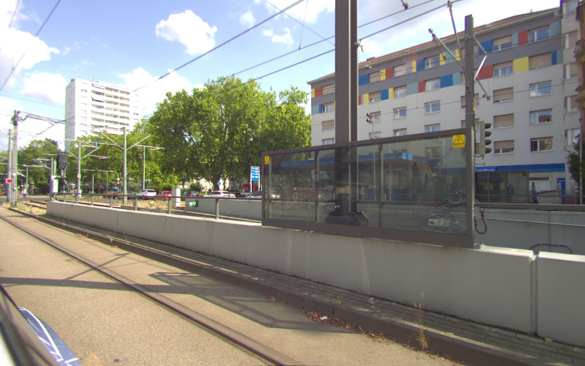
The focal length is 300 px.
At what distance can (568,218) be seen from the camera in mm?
8453

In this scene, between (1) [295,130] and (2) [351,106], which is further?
(1) [295,130]

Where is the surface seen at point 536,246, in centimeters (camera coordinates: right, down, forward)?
(722, 183, 882)

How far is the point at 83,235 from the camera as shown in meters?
9.69

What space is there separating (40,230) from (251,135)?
52115 millimetres

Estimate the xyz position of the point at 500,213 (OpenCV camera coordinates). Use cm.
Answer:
(657, 94, 942)

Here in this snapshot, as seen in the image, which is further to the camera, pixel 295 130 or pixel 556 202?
pixel 295 130

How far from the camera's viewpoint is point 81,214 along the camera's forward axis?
38.5 ft

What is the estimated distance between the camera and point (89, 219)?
1107 cm

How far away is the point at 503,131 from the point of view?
33.2 m

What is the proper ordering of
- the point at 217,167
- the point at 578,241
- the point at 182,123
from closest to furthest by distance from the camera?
the point at 578,241 < the point at 182,123 < the point at 217,167

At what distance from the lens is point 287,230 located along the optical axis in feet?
46.5

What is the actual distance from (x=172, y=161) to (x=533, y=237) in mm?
45850

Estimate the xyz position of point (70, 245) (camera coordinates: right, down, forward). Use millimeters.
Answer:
(-5867, 1659, 8212)

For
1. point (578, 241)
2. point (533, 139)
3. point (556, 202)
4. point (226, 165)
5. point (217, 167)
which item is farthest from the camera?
point (217, 167)

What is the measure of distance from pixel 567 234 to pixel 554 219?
0.49 meters

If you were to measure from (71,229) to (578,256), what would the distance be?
15.6 meters

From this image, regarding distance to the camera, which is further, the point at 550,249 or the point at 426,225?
the point at 426,225

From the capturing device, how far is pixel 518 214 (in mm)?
9193

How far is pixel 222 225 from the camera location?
53.5ft

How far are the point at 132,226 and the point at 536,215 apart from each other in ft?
38.0

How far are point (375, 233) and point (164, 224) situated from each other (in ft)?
26.8

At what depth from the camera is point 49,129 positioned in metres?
28.0
